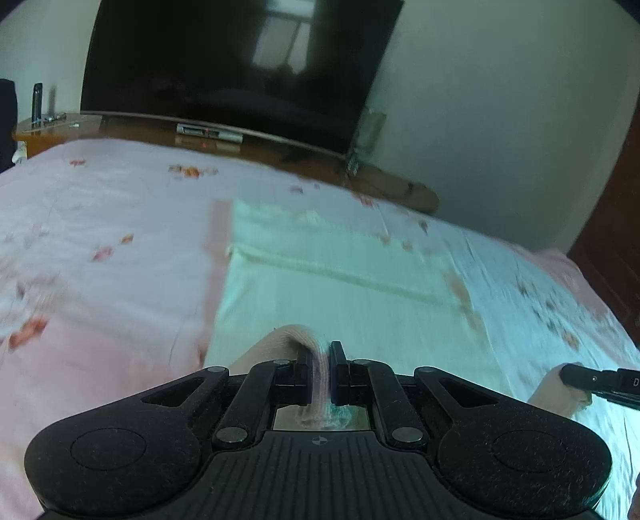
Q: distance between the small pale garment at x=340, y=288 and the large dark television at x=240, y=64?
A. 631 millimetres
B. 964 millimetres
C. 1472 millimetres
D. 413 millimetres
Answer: B. 964 millimetres
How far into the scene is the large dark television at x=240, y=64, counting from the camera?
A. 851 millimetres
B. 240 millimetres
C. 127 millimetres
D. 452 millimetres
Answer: A. 851 millimetres
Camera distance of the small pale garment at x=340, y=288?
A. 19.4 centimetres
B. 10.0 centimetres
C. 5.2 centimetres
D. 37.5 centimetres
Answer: D. 37.5 centimetres
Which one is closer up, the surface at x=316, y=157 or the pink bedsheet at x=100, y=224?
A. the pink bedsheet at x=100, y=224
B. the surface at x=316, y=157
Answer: A. the pink bedsheet at x=100, y=224
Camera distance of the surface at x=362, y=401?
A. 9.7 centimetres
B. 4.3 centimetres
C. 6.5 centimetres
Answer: A. 9.7 centimetres
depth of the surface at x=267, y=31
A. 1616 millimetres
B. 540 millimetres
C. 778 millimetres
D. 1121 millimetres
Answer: C. 778 millimetres
